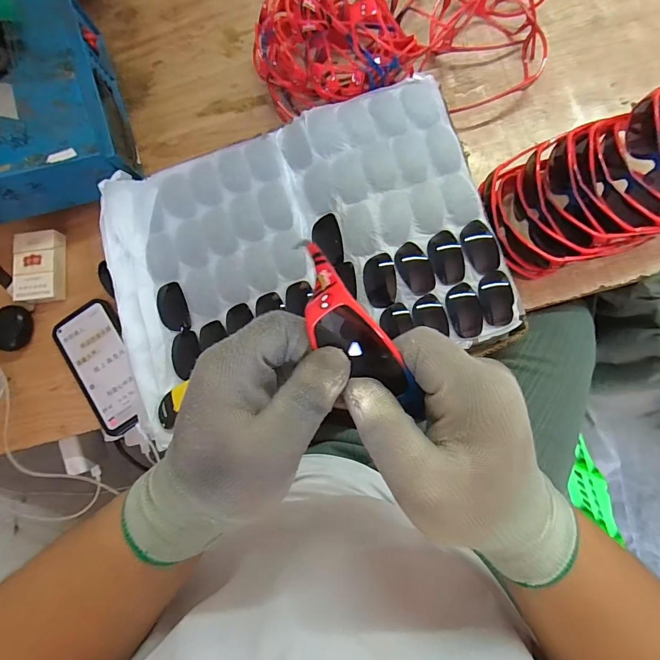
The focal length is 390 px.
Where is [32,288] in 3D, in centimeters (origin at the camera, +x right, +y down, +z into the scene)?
(-38.1, -5.3, 49.4)

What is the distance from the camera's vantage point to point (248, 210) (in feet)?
1.407

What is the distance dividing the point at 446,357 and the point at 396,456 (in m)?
0.050

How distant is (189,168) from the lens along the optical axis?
1.455 ft

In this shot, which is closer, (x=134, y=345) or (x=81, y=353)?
(x=134, y=345)

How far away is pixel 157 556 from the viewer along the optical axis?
0.635 feet

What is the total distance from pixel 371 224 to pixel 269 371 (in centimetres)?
26.1

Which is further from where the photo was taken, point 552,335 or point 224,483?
point 552,335

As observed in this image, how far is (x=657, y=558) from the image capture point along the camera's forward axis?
0.520m

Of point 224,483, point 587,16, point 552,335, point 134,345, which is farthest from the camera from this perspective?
point 587,16

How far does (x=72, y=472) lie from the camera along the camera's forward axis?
0.535m

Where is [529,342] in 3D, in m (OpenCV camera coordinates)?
(0.225, 0.014, 0.435)

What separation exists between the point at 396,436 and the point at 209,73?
0.572 m

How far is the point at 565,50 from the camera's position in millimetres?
484

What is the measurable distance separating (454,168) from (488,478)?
34.4 cm

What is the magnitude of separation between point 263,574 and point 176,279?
11.98 inches

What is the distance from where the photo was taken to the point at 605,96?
1.543 feet

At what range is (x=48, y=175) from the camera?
1.399ft

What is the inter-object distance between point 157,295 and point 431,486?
1.198 ft

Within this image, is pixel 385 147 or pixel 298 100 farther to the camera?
pixel 298 100

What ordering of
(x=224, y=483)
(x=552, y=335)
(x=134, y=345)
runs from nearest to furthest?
1. (x=224, y=483)
2. (x=134, y=345)
3. (x=552, y=335)

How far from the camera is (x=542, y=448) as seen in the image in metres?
0.407

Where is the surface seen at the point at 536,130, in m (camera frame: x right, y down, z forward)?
(0.253, -0.244, 0.472)
